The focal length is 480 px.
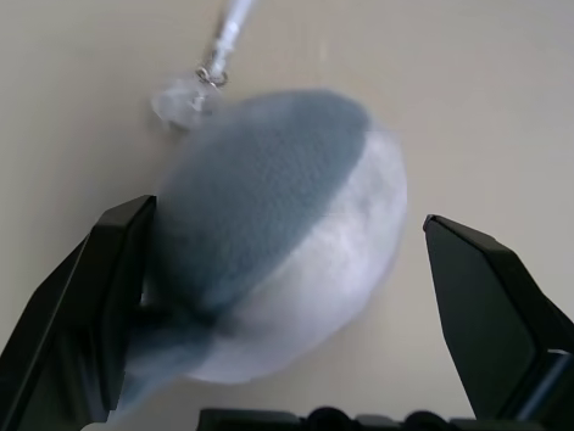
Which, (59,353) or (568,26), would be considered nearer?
(59,353)

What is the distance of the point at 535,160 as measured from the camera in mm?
180

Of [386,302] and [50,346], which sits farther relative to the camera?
[386,302]

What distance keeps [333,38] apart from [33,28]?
111mm

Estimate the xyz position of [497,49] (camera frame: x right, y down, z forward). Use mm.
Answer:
(77, -61, 180)

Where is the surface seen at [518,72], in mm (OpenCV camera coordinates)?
(84, -53, 180)

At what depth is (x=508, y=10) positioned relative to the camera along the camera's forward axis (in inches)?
7.12

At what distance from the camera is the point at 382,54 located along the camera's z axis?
7.03 inches

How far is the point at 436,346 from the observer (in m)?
0.184

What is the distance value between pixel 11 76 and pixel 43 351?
5.35 inches

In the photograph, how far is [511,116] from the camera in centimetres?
18.0

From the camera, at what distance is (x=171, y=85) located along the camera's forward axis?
16.9 cm

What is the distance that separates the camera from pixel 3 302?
16.5cm

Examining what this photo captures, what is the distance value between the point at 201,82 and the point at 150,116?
22 mm

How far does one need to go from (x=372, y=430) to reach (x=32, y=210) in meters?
0.149

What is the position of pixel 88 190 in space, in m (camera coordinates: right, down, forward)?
(-0.071, -0.009, 0.168)

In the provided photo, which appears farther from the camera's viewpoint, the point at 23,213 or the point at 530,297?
the point at 23,213

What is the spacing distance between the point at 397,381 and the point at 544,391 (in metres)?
0.102

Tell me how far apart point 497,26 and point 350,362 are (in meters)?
0.135

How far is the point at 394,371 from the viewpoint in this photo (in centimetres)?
18.1

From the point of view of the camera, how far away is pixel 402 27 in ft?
0.587
